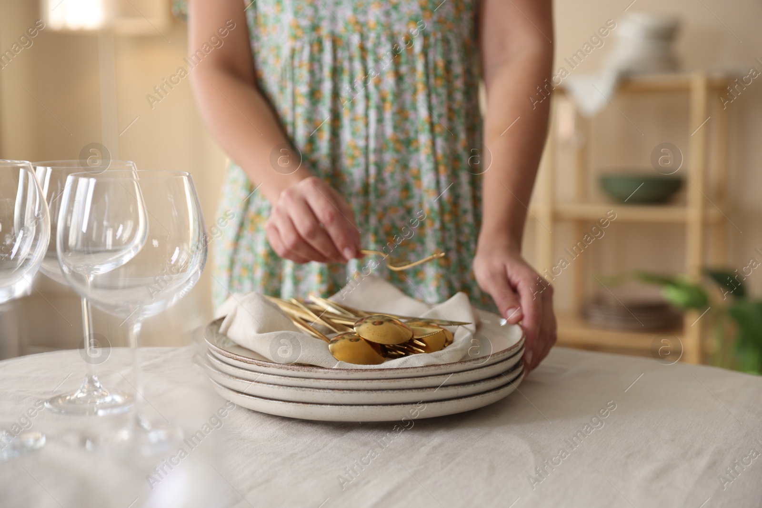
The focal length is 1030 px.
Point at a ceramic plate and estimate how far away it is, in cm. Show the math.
Location: (481, 351)
Edge pixels: (218, 358), (522, 344)
Apparent size = √((522 - 218)² + (358 - 344)²) = 304 px
True size ≈ 25.7 cm
Depth = focal length · true size / apparent size = 1030 · 25.7 / 304 = 87.1 cm
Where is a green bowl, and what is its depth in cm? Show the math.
Location: (639, 186)
Edge pixels: (600, 185), (679, 188)
Apparent size = √((679 - 600)² + (188 - 185)²) = 79 px
True size ≈ 20.8 cm
Depth = focal length · true size / apparent size = 1030 · 20.8 / 79 = 271.2 cm
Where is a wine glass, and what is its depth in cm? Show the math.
Location: (129, 266)
Edge pixels: (129, 172), (139, 453)
Apparent size = √((139 - 129)² + (453 - 172)²) = 281 px
True size ≈ 19.9 cm
Depth = focal length · true size / apparent size = 1030 · 19.9 / 281 = 72.9 cm
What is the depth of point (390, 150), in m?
1.380
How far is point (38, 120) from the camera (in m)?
3.711
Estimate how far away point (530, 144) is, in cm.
131.5
